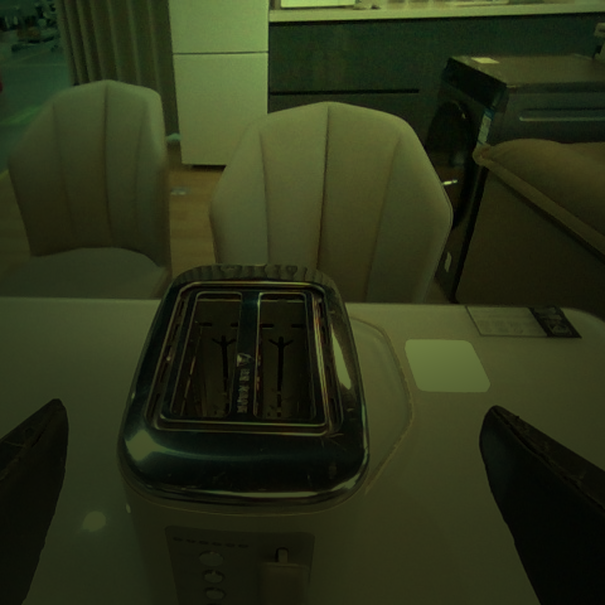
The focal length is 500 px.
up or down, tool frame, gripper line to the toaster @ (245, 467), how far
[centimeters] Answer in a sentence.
On the wrist cam picture, the toaster @ (245, 467) is away from where the fingers aim, vertically, by 14.8 centimeters down.
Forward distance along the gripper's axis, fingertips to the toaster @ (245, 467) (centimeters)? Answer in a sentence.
For the fingertips to be even with the toaster @ (245, 467), the arm must advance 12.3 centimeters.
